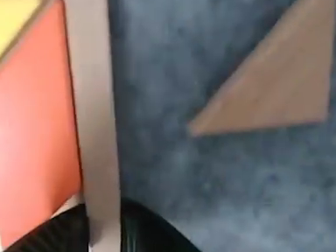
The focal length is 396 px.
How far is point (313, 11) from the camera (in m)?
0.087
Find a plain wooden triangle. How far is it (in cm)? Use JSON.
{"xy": [278, 78], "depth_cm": 9.3}
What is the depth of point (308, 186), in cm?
11.2
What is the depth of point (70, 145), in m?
0.101
